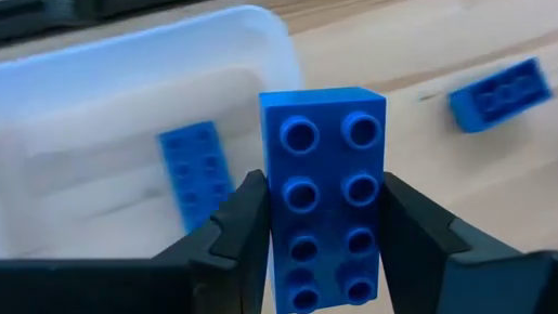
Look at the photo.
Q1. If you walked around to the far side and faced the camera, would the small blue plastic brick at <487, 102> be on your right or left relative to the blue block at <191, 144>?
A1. Left.

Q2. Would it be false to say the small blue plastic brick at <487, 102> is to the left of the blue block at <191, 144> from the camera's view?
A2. Yes.

